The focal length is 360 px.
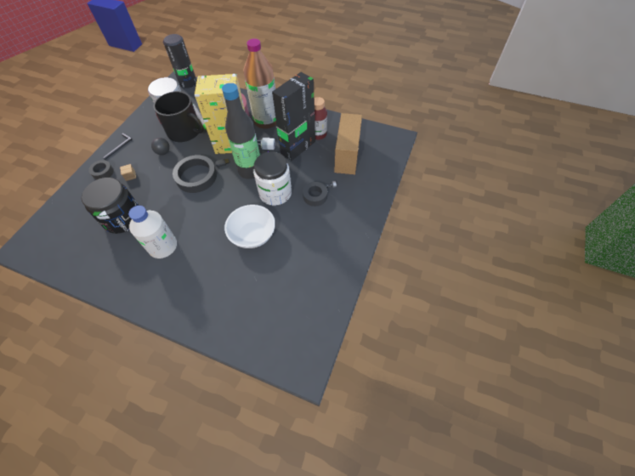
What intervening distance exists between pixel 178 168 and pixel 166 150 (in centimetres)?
7.8

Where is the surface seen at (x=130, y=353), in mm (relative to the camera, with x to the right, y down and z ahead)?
(-819, 504, 1580)

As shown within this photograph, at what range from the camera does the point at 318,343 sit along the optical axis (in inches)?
26.12

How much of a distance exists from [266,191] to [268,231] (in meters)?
0.086

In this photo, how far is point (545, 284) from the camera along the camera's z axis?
172.4 centimetres

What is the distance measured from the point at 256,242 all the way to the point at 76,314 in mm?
1385

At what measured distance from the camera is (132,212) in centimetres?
66.9

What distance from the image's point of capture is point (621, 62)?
82.50 inches

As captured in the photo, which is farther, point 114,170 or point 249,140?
point 114,170

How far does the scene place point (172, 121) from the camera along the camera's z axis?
2.878 feet

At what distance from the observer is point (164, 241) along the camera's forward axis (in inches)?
28.63

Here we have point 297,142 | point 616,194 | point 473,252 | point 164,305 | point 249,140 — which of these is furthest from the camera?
point 616,194

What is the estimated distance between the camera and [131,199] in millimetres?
766

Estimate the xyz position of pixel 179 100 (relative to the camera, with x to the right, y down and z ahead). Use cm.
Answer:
(-35.8, -35.6, 93.1)

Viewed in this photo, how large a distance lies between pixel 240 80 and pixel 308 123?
197.3cm

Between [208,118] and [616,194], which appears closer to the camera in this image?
[208,118]

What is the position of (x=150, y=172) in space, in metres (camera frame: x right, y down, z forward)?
(-0.413, -0.162, 0.885)

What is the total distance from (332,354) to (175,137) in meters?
0.666

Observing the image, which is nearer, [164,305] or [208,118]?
[164,305]

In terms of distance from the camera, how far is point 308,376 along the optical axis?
0.634m

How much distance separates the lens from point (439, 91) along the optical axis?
2460 millimetres

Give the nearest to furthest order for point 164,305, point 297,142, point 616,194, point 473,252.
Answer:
point 164,305 → point 297,142 → point 473,252 → point 616,194

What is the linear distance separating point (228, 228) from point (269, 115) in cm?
34.1
